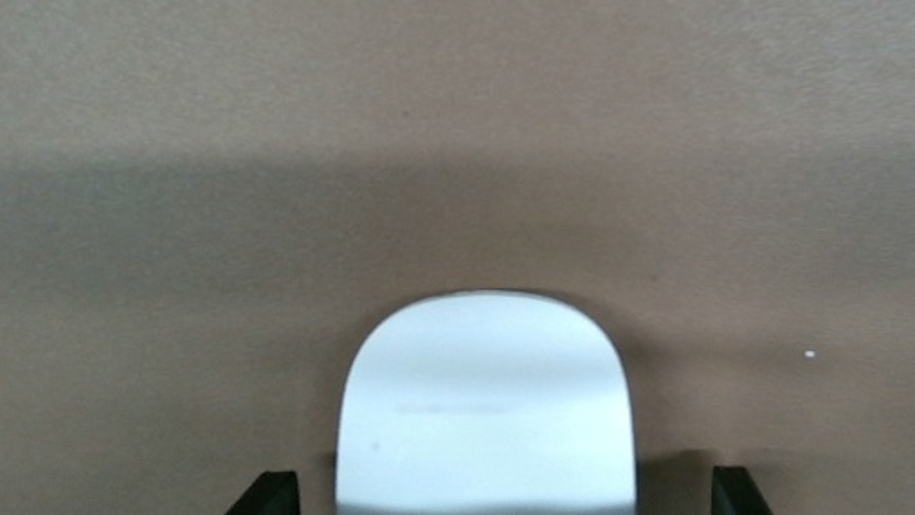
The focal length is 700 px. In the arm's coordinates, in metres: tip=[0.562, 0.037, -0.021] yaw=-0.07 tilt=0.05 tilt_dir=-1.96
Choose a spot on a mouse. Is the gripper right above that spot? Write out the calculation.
Mouse: pixel (489, 481)
Where the gripper would land: (509, 482)
Offset right in the picture ≈ -0.001 m
Offset up in the picture ≈ 0.016 m
Picture right, in the arm's axes = (cos(yaw), sin(yaw)) = (cos(-0.07), sin(-0.07)) = (0.998, -0.070)
Picture up, in the arm's axes = (-sin(yaw), cos(yaw)) = (0.070, 0.998)
Move = offset right * picture right + offset up * picture up = -0.001 * (0.998, -0.070) + 0.016 * (0.070, 0.998) = (0.000, 0.016) m
New position = tip + move = (0.562, 0.037) + (0.000, 0.016) = (0.562, 0.053) m
Distance to move = sqrt(0.000^2 + 0.016^2) = 0.016 m
Lined up (within 0.02 m)? 0.016 < 0.02, so yes
